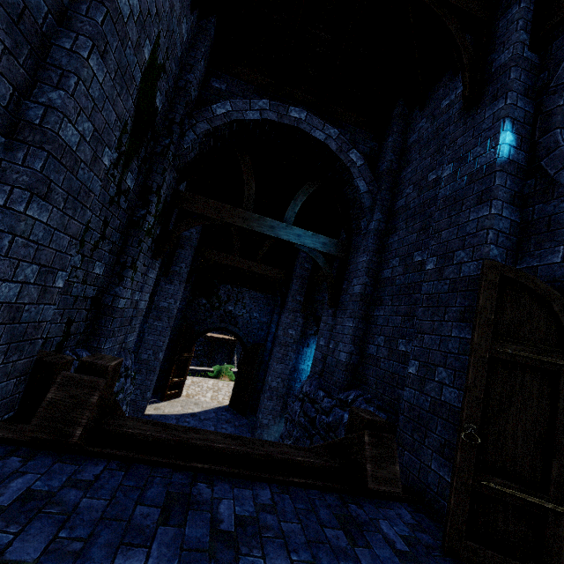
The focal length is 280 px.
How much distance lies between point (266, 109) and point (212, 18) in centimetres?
210

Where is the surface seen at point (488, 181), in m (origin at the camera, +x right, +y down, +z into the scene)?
(2.54, -1.24, 3.47)

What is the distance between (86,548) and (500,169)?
5.07 meters

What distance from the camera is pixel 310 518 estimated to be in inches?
96.3

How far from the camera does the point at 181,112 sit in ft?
18.3

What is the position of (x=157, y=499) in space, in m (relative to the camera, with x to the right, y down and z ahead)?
(-0.98, 1.71, 2.21)

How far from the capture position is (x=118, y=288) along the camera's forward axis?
16.5ft

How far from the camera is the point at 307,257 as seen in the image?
41.2 feet

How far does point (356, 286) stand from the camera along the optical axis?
6215 millimetres

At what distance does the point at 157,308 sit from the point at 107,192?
7.66m

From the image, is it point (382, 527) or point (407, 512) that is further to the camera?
point (407, 512)

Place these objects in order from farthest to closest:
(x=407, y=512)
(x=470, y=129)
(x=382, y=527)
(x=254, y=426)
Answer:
(x=254, y=426) > (x=470, y=129) > (x=407, y=512) > (x=382, y=527)

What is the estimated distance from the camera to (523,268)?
3.16 m

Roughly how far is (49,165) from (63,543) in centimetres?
275

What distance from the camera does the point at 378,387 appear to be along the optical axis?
16.2 ft

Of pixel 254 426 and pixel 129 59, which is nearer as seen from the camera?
pixel 129 59

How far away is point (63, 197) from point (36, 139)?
0.53m

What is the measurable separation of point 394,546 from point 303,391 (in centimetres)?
447

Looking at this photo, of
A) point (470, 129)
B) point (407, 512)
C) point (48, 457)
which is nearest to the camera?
point (48, 457)

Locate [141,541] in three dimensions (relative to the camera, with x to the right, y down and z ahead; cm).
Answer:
(-90, 166, 181)

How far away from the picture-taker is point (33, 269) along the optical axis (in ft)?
8.53

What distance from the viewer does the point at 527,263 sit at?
313 centimetres
